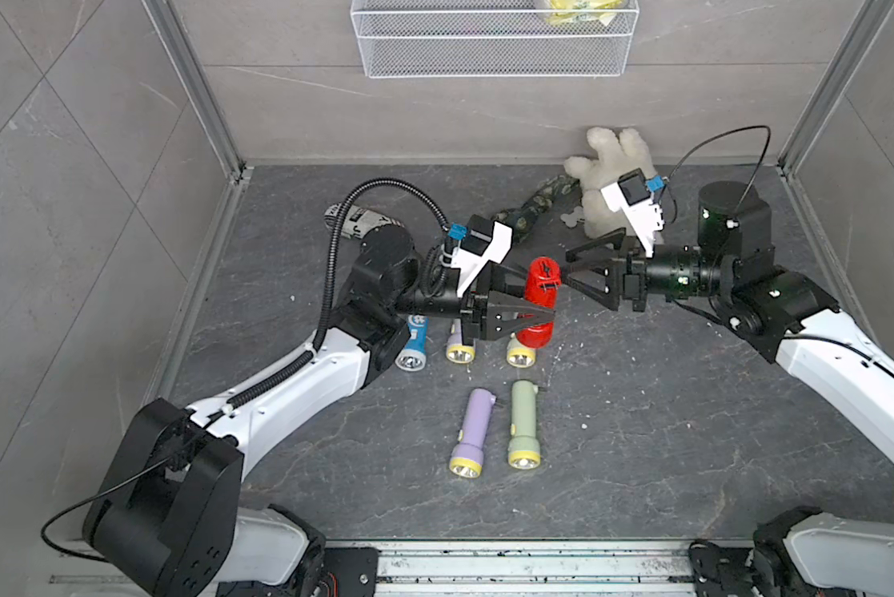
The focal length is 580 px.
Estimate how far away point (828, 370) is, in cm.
50.6
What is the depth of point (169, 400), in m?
0.93
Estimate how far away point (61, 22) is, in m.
0.79
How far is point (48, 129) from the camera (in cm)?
75.2
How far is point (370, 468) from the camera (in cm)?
84.5
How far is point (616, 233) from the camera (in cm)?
70.2
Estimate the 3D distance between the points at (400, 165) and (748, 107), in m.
0.72
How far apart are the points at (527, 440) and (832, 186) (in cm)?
76.1
